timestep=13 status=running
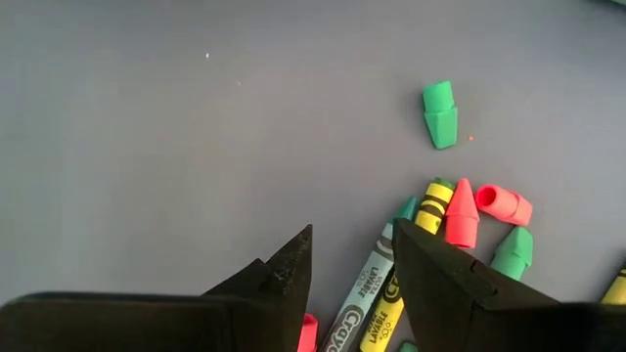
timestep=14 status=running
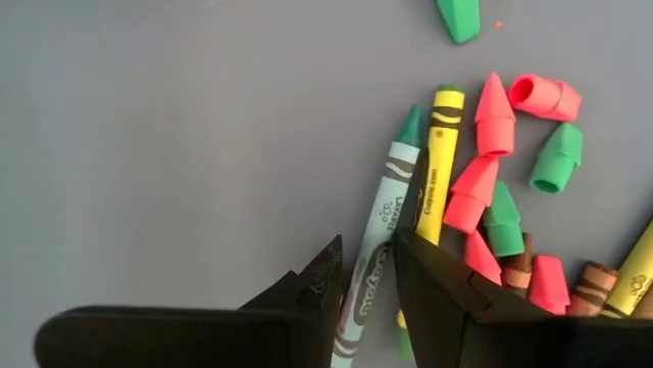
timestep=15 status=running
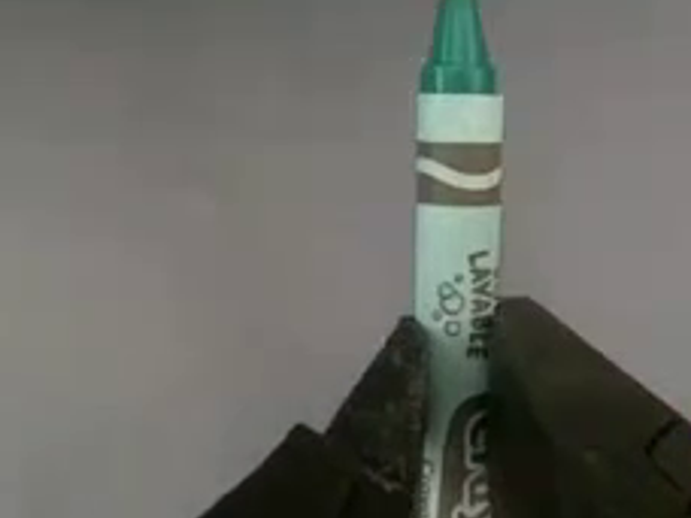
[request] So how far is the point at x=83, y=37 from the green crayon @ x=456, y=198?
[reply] 6.5 centimetres
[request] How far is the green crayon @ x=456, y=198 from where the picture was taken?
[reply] 9.7 centimetres
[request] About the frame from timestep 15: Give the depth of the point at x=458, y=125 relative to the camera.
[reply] 9.6 centimetres
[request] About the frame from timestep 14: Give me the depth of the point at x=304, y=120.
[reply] 10.9 centimetres
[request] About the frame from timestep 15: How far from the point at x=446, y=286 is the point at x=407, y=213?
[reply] 3.6 centimetres
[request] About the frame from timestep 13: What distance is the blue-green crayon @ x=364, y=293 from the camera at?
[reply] 11.1 centimetres
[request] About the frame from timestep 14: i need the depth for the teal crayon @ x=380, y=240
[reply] 10.5 centimetres
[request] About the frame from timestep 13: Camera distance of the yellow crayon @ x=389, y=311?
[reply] 11.1 centimetres
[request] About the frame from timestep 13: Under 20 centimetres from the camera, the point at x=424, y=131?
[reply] yes
